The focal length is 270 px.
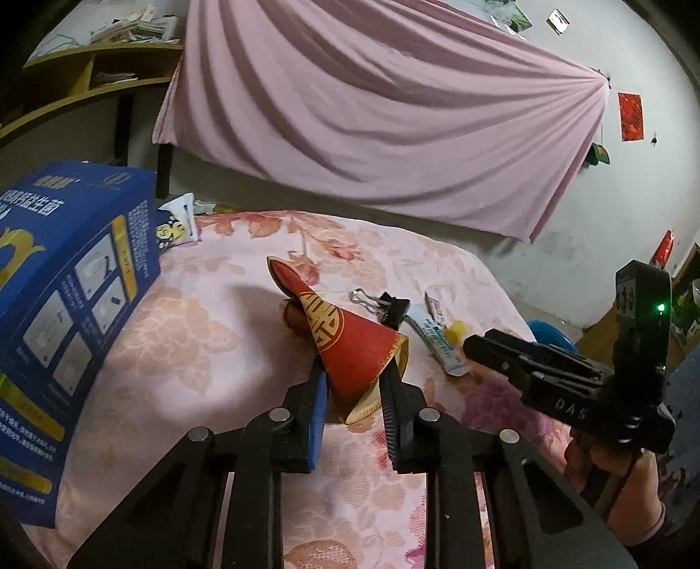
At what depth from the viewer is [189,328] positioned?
0.136m

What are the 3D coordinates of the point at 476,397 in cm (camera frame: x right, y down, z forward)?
(9.6, 7.9, 17.9)

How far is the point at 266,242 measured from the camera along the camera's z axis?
237 millimetres

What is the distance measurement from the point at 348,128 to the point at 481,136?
1.819 feet

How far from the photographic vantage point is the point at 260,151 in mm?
852

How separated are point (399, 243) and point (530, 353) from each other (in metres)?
0.205

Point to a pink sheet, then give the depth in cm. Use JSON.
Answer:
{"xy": [371, 110], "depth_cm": 82.2}

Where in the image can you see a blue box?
(65,306)

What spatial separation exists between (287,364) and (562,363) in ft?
0.676

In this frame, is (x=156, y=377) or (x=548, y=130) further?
(x=548, y=130)

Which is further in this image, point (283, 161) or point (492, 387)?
point (283, 161)

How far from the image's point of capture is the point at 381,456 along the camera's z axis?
128 mm

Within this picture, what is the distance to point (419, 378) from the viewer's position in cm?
17.6

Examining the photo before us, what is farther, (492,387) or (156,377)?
(492,387)

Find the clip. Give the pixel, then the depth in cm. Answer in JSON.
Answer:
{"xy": [388, 306], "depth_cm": 22.0}

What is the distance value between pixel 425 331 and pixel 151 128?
1365 mm

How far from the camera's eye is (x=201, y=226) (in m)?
0.229

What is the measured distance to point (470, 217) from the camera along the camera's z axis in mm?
1106

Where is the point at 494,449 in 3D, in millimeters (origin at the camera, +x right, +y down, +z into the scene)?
(42, 45, 61)

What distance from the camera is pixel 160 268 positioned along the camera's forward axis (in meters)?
0.150
